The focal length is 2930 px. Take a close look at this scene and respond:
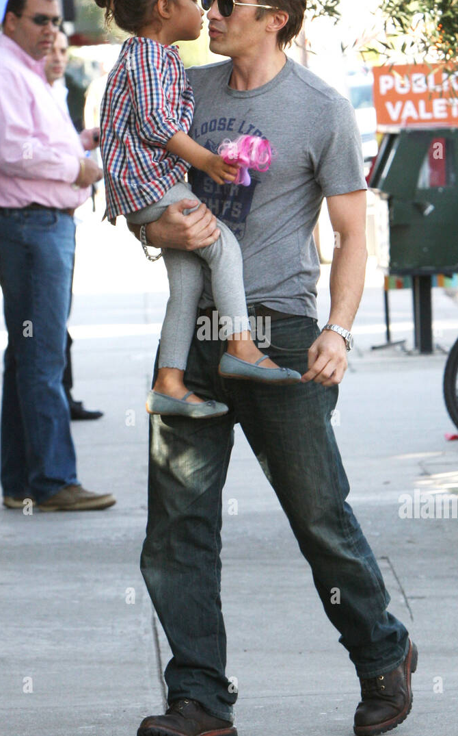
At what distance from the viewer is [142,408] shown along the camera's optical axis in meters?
18.1

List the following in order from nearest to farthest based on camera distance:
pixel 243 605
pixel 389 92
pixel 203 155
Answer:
pixel 203 155 < pixel 243 605 < pixel 389 92

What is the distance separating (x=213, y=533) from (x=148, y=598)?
11.0 feet

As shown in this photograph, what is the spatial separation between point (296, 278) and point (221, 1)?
718mm

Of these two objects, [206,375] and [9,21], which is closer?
[206,375]

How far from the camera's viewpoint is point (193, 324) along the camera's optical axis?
746 centimetres

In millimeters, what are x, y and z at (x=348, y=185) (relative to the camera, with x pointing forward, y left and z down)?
(7104, -289, -440)

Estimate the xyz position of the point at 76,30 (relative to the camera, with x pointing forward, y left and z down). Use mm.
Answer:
(74988, 3888, -8614)

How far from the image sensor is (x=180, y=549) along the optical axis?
24.4 ft

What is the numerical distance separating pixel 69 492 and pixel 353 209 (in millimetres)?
6182

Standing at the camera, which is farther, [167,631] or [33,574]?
[33,574]

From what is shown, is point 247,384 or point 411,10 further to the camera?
point 411,10

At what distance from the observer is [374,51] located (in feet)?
39.4

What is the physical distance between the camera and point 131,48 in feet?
23.8

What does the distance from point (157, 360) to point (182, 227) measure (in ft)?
1.63

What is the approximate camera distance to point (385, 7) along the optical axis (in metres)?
12.0

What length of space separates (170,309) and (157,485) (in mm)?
451

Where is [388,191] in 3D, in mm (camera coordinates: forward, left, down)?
(20324, -1106, -1222)

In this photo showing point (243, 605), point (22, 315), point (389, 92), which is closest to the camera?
point (243, 605)

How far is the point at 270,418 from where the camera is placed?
730 cm

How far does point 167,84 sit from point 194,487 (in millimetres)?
1024

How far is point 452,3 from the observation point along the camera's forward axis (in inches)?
445

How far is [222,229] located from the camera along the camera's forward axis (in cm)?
720
